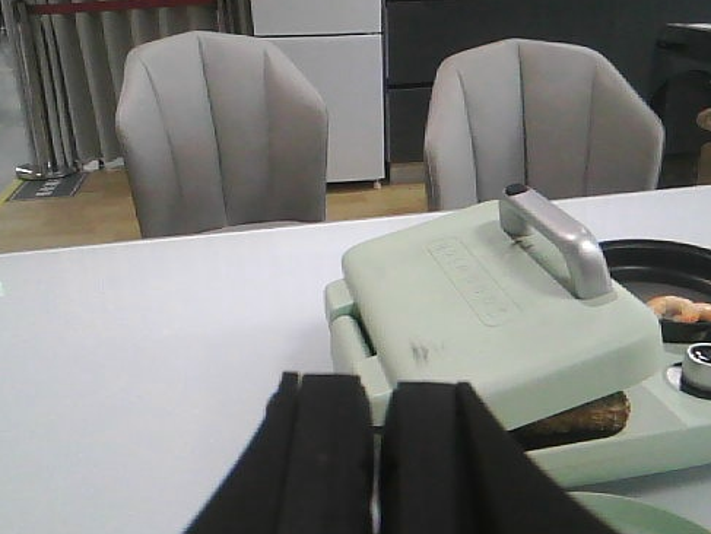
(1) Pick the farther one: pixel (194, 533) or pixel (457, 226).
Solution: pixel (457, 226)
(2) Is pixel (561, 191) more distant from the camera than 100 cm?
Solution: yes
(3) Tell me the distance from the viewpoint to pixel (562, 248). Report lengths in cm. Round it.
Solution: 45
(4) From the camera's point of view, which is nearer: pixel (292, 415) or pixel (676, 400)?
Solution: pixel (292, 415)
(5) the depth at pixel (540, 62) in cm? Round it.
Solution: 144
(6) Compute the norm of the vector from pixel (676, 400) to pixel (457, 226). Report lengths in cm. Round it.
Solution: 22
